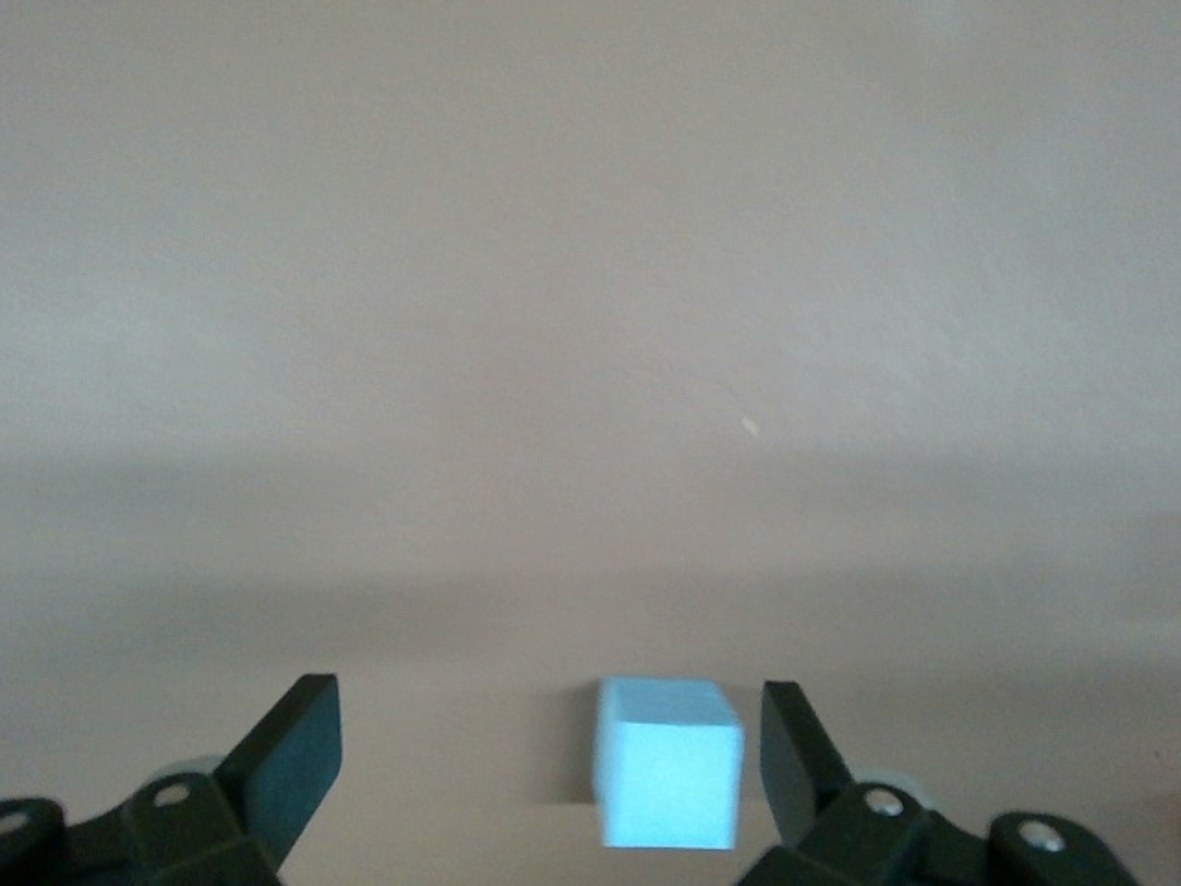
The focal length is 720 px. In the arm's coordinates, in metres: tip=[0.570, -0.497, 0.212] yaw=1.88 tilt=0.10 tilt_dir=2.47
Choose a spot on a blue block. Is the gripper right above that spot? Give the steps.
Blue block: pixel (668, 761)
Going straight down, the gripper lands at: (543, 560)
Gap right in the image ≈ 0.053 m
Gap up in the image ≈ -0.079 m
Image right, in the arm's axes = (cos(yaw), sin(yaw)) = (cos(1.88), sin(1.88)) = (-0.304, 0.953)
Image up, in the arm's axes = (-sin(yaw), cos(yaw)) = (-0.953, -0.304)
Move = gap right * image right + gap up * image up = 0.053 * (-0.304, 0.953) + (-0.079) * (-0.953, -0.304) = (0.059, 0.075) m
New position = tip + move = (0.570, -0.497) + (0.059, 0.075) = (0.629, -0.422) m
Distance to move = sqrt(0.059^2 + 0.075^2) = 0.095 m
Lined up (within 0.02 m)? 0.095 >= 0.02, so no
